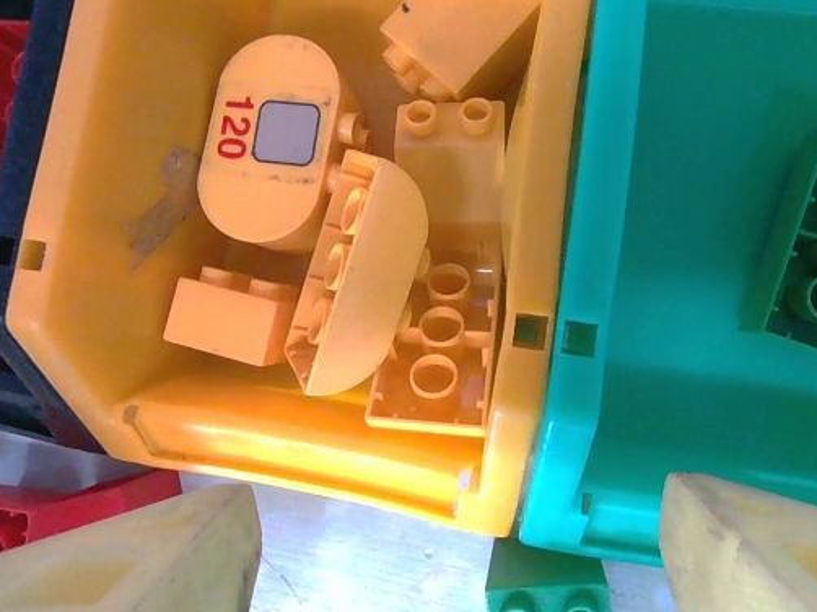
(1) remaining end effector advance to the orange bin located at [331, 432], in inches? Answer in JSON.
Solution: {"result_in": 2.5}
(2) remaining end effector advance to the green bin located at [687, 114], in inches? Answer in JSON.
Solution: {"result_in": 5.3}
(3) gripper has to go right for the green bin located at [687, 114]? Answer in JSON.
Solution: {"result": true}
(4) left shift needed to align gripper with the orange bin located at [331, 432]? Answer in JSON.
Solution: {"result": true}
